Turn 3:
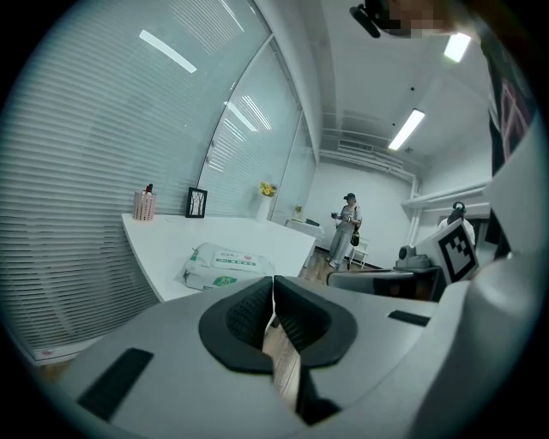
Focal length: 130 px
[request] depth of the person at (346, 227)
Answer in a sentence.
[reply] The person at (346, 227) sits 2.50 meters from the camera.
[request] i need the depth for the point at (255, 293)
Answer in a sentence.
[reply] Looking through the camera, the point at (255, 293) is about 0.08 meters away.
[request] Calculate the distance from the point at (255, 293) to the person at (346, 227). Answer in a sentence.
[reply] Going straight from the point at (255, 293) to the person at (346, 227) covers 2.90 meters.
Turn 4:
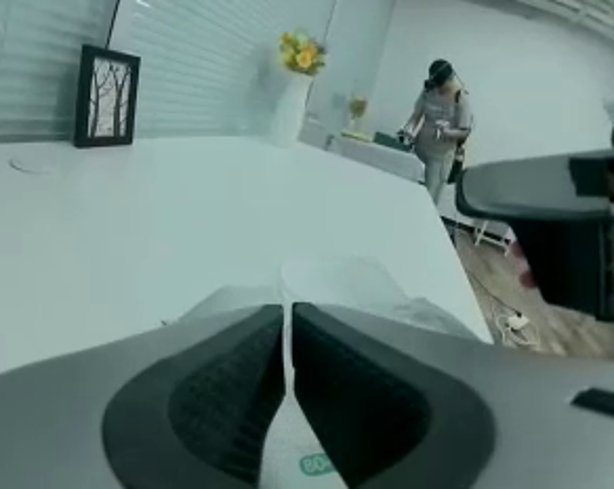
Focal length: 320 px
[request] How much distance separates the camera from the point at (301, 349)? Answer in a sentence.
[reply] The z-distance from the camera to the point at (301, 349) is 0.11 meters.
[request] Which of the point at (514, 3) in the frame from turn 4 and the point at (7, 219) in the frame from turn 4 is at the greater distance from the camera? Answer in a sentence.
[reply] Of the pair the point at (514, 3) in the frame from turn 4 and the point at (7, 219) in the frame from turn 4, the one farther out is the point at (514, 3) in the frame from turn 4.
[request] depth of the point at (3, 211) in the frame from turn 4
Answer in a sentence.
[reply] The estimated depth of the point at (3, 211) in the frame from turn 4 from the camera is 0.20 meters.
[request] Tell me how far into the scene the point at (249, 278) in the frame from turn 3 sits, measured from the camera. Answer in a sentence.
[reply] In camera coordinates, the point at (249, 278) in the frame from turn 3 has a depth of 0.21 meters.
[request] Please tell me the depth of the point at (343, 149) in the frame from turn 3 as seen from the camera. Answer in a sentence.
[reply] The estimated depth of the point at (343, 149) in the frame from turn 3 from the camera is 2.87 meters.
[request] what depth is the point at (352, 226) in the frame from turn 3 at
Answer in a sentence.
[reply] The point at (352, 226) in the frame from turn 3 lies at roughly 2.46 meters from the camera.
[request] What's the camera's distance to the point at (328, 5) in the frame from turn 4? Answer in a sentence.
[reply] The estimated depth of the point at (328, 5) in the frame from turn 4 from the camera is 1.09 meters.
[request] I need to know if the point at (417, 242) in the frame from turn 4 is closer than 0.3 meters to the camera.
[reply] No
